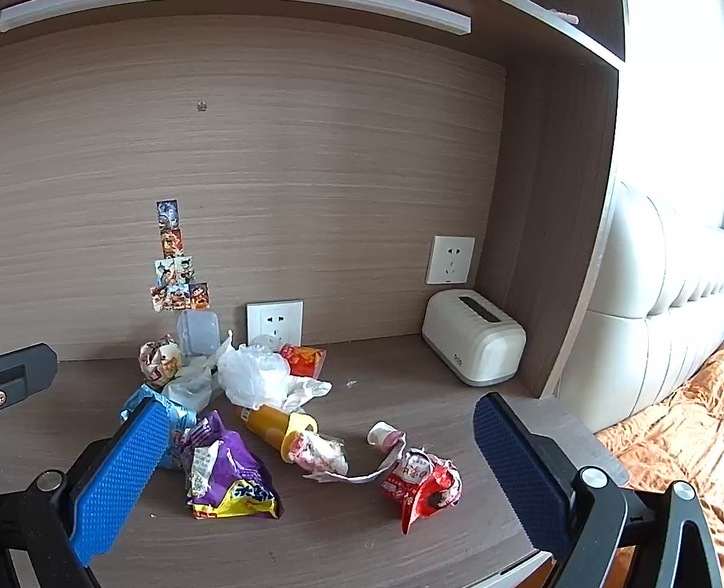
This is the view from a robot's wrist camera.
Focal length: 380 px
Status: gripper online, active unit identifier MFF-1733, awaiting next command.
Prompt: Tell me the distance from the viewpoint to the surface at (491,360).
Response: 52.8 cm.

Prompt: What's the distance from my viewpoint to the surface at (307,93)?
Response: 44.2 cm.

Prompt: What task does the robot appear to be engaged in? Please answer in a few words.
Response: Clearing up litter

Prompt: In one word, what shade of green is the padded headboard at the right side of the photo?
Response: White

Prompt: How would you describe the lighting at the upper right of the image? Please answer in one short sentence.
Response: The upper right of the image is very bright and appears overexposed.

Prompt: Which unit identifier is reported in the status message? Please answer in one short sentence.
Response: The reported unit identifier is MFF-1733.

